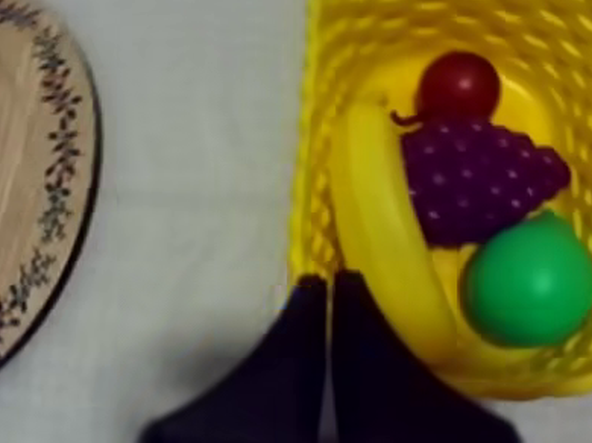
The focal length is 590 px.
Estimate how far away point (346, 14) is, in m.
0.299
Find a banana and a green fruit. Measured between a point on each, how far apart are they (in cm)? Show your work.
Banana: pixel (383, 243), depth ≈ 25.1 cm
Green fruit: pixel (532, 273), depth ≈ 25.2 cm
Gap across the image ≈ 6.9 cm
Depth gap = 25.2 - 25.1 = 0.1 cm
Distance = sqrt(gap across the image^2 + depth gap^2) = sqrt(6.9^2 + 0.1^2) = 6.9 cm
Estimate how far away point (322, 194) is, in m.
0.246
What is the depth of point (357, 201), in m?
0.256
